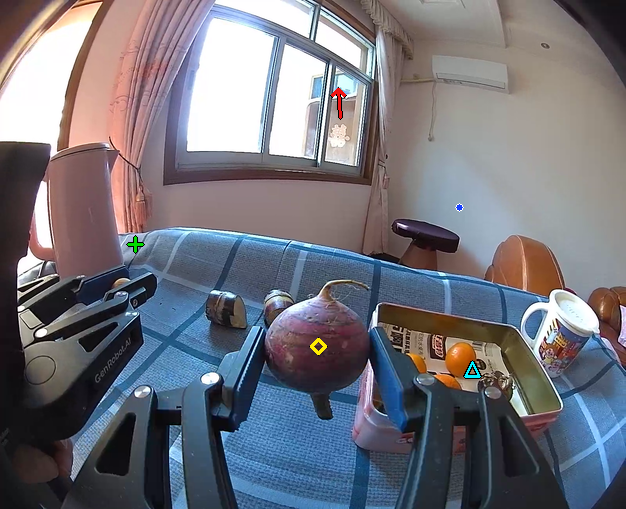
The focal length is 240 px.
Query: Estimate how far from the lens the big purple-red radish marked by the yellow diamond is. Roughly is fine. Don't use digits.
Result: Four inches
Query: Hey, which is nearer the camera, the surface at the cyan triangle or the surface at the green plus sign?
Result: The surface at the cyan triangle
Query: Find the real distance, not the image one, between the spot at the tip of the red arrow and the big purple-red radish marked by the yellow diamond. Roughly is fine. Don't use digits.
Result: Eighty-five inches
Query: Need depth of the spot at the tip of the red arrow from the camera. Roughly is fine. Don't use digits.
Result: Sixty-three inches
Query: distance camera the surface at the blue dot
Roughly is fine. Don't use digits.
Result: Seventy-eight inches
